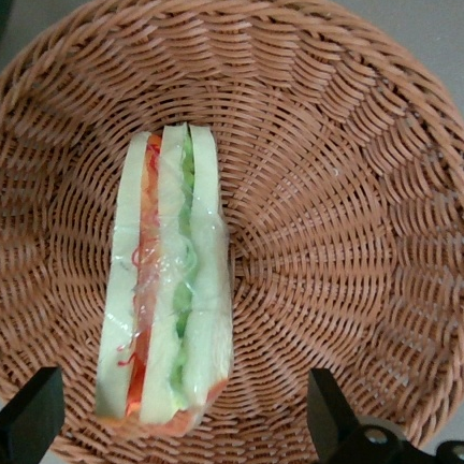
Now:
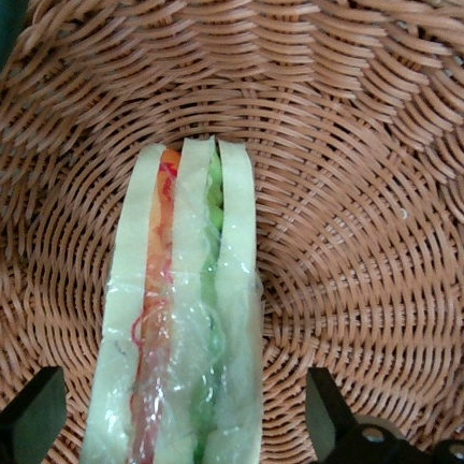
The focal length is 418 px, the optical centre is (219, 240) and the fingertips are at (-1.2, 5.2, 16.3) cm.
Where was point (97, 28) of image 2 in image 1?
[94, 48]
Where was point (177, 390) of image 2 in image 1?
[165, 288]
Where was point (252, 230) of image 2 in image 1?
[216, 186]
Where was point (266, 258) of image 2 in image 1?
[234, 213]
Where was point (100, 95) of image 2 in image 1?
[99, 98]
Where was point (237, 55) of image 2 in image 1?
[199, 60]
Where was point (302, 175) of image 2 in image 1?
[255, 148]
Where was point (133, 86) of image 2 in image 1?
[124, 89]
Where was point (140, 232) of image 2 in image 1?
[134, 193]
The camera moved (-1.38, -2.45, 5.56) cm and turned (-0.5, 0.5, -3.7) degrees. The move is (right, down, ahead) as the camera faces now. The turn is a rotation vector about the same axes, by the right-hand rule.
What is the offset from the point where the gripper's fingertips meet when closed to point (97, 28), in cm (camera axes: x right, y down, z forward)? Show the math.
Match in image 1: (94, 48)
Lens distortion: small
With the camera's turn undone = (94, 48) rotated by (0.5, -0.5, 3.7) degrees = (102, 35)
Parallax in y = 35 - 28 = 7 px, too small to triangulate
Depth by eye ≈ 15.0 cm
Right of the camera = (x - centre x) * depth / focal length = (97 - 219) * 15.0 / 418 = -4.4 cm
Down from the camera = (y - centre y) * depth / focal length = (28 - 240) * 15.0 / 418 = -7.6 cm
From the fingertips = (right, down, depth) - fingertips = (-4.4, -7.6, 15.0) - (-1.2, 5.2, 16.3) = (-3.2, -12.8, -1.3) cm
Between the fingers? no
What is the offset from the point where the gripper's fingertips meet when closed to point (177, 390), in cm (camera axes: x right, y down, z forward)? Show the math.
Match in image 1: (165, 288)
Lens distortion: small
With the camera's turn undone = (165, 288) rotated by (0.5, -0.5, 3.7) degrees = (158, 281)
Parallax in y = 281 - 390 = -109 px
Pixels from centre = 281 - 240 = 41 px
Depth = (focal length * move down - pixels from centre * move ahead) / parallax = (418 * (-2.45) - 41 * 5.56) / (-109) = (-1024.1 - 227.96) / (-109) = -1252.06 / (-109) = 11.5 cm
Right of the camera = (x - centre x) * depth / focal length = (177 - 219) * 11.5 / 418 = -1.2 cm
Down from the camera = (y - centre y) * depth / focal length = (390 - 240) * 11.5 / 418 = 4.1 cm
From the fingertips = (right, down, depth) - fingertips = (-1.2, 4.1, 11.5) - (-1.2, 5.2, 16.3) = (0.0, -1.1, -4.8) cm
Between the fingers? no
